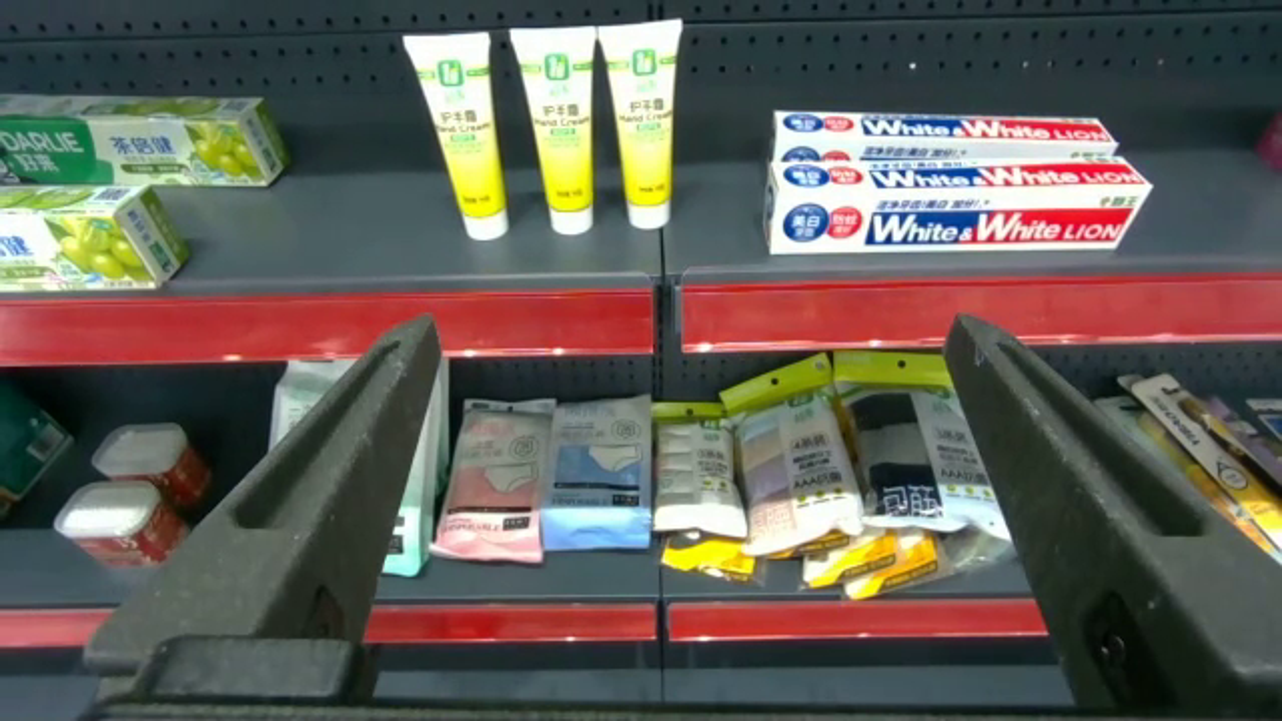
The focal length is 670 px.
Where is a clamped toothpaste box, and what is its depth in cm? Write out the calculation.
Pixel: (856, 207)
Edges: (765, 208), (1142, 203)
Size in pixels = √((1142 - 765)² + (208 - 203)²) = 377 px
Real size ≈ 21.7 cm
Distance from the camera = focal length · real size / size in pixels = 670 · 21.7 / 377 = 38.6 cm
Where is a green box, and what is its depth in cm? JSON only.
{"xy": [77, 139], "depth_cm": 47.0}
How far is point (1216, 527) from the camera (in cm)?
8.0
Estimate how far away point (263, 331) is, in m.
0.397
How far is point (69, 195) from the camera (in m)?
0.377
